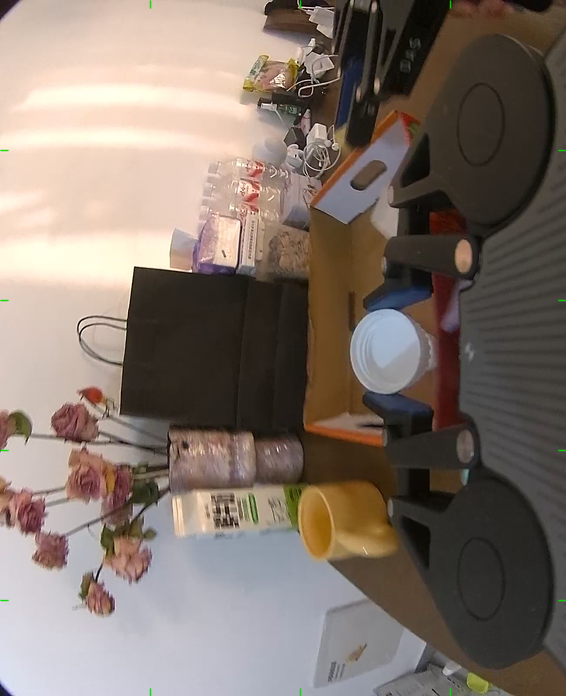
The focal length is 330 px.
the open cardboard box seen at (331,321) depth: 45 cm
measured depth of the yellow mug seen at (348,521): 32 cm
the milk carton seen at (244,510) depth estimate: 48 cm
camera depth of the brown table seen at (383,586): 32 cm
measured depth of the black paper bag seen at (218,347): 54 cm
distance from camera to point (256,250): 55 cm
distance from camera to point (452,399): 22 cm
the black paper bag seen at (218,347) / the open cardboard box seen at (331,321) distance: 20 cm
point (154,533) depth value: 42 cm
